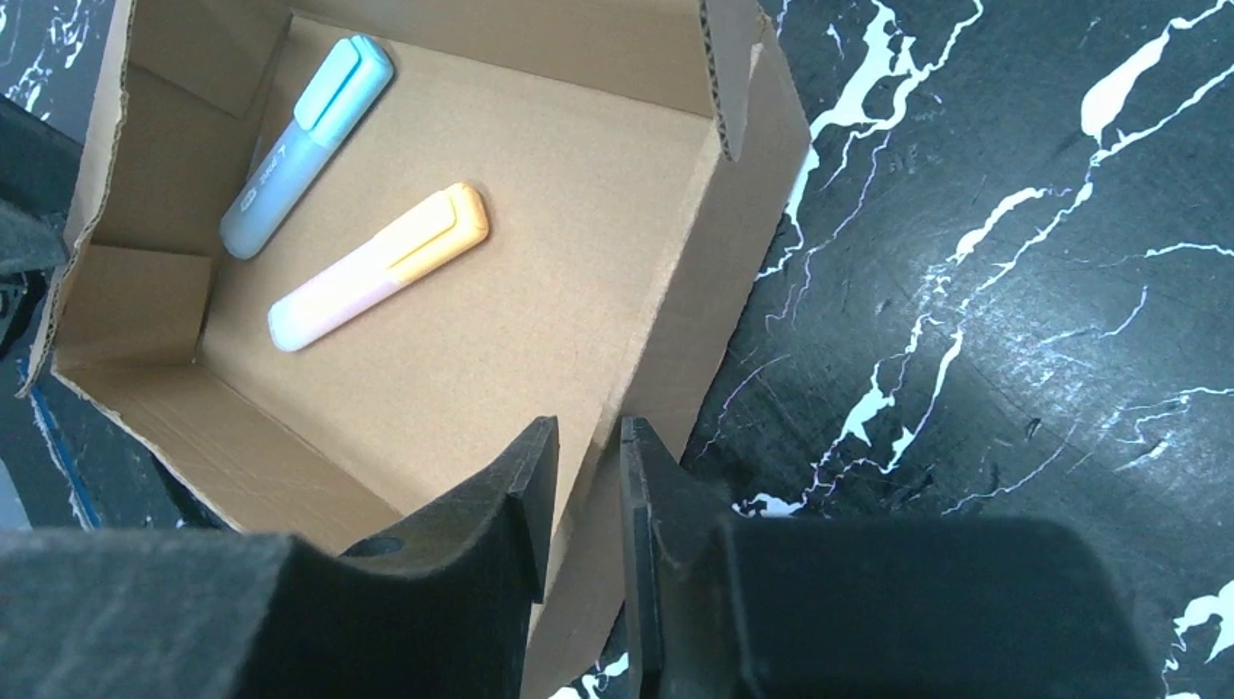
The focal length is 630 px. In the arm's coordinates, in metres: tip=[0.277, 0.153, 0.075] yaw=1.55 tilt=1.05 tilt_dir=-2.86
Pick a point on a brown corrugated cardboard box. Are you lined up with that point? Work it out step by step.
Brown corrugated cardboard box: at (606, 108)
Where the gripper would land, going straight down: (676, 427)
Gap right in the image ≈ -0.020 m
Gap up in the image ≈ 0.108 m
Image right, in the arm's axes = (cos(yaw), sin(yaw)) = (cos(1.55), sin(1.55)) = (0.021, 1.000)
Image up, in the arm's axes = (-sin(yaw), cos(yaw)) = (-1.000, 0.021)
Move = gap right · image right + gap up · image up = -0.020 · (0.021, 1.000) + 0.108 · (-1.000, 0.021) = (-0.108, -0.018) m
Target = tip + move = (0.277, 0.153) + (-0.108, -0.018) = (0.169, 0.135) m
Length of the move = √((-0.108)² + (-0.018)²) = 0.109 m
Lined up (within 0.02 m)? 0.109 ≥ 0.02, so no
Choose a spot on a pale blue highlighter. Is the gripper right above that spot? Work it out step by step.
Pale blue highlighter: at (348, 80)
Where the gripper would land, going straight down: (676, 427)
Gap right in the image ≈ -0.132 m
Gap up in the image ≈ 0.141 m
Image right, in the arm's axes = (cos(yaw), sin(yaw)) = (cos(1.55), sin(1.55)) = (0.021, 1.000)
Image up, in the arm's axes = (-sin(yaw), cos(yaw)) = (-1.000, 0.021)
Move = gap right · image right + gap up · image up = -0.132 · (0.021, 1.000) + 0.141 · (-1.000, 0.021) = (-0.144, -0.129) m
Target = tip + move = (0.277, 0.153) + (-0.144, -0.129) = (0.133, 0.024) m
Length of the move = √((-0.144)² + (-0.129)²) = 0.193 m
Lined up (within 0.02 m)? 0.193 ≥ 0.02, so no
